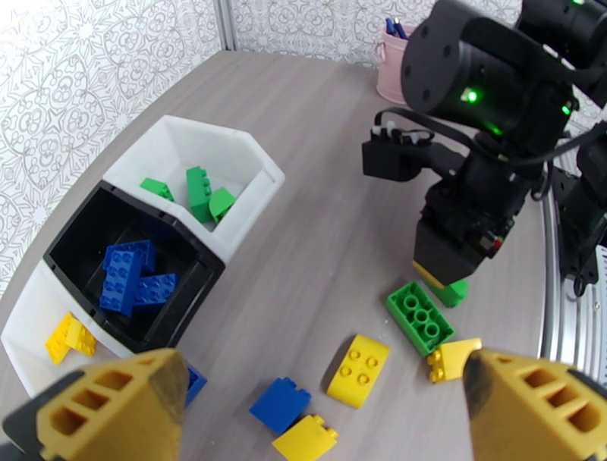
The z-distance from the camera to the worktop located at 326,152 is 42 centimeters.
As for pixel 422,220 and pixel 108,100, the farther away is pixel 108,100.
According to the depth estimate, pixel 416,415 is 23 centimeters from the camera.
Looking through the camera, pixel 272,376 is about 25 centimeters away.
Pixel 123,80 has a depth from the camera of 47 centimeters.
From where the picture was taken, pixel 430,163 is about 23 centimeters away.
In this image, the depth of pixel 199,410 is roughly 23 centimeters.
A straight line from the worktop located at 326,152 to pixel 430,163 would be 21 centimeters long.
